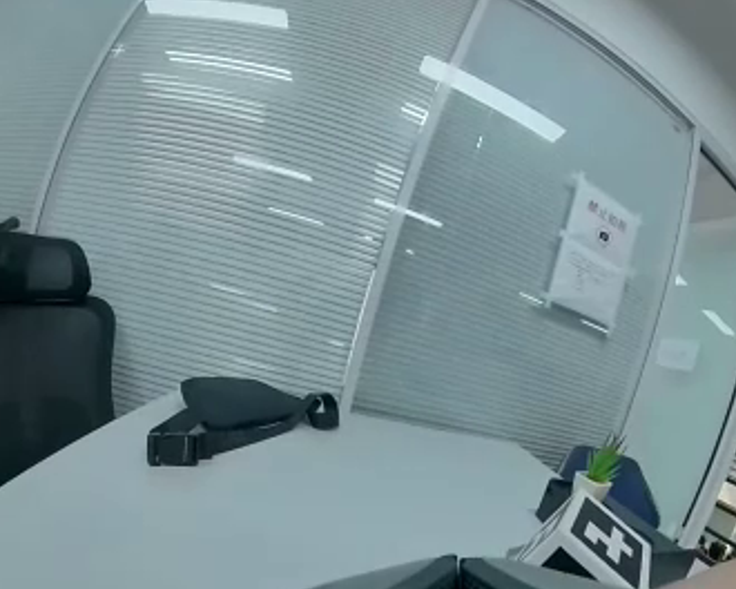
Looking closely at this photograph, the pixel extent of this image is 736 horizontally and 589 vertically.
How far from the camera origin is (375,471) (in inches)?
21.74

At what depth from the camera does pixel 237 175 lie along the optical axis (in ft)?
3.129

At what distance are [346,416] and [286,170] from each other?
2.260 feet

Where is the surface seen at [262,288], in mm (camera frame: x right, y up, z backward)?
(-284, 21, -941)

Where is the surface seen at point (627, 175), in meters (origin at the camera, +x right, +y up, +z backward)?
(0.926, 0.517, -1.061)

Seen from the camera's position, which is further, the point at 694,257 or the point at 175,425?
the point at 694,257

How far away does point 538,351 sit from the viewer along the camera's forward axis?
989 mm

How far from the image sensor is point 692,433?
108.7 centimetres

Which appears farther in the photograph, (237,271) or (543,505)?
(237,271)

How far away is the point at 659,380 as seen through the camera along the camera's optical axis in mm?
1062

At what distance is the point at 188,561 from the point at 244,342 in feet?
2.303

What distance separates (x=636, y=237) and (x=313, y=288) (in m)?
1.150

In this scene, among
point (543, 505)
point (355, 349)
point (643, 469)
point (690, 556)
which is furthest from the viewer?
point (643, 469)

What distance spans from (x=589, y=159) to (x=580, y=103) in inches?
8.79

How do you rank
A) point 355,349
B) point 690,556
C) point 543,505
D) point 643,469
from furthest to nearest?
point 643,469
point 355,349
point 543,505
point 690,556

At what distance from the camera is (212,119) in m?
0.957

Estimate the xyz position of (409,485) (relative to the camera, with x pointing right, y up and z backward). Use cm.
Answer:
(6.2, -32.8, -51.9)

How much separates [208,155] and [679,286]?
1.762 metres

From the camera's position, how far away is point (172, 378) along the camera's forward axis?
2.958 feet

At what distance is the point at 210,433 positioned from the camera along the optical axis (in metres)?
0.502

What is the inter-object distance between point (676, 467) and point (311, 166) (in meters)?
2.038

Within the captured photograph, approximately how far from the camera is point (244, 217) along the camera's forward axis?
94.9 cm

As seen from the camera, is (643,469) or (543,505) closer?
(543,505)
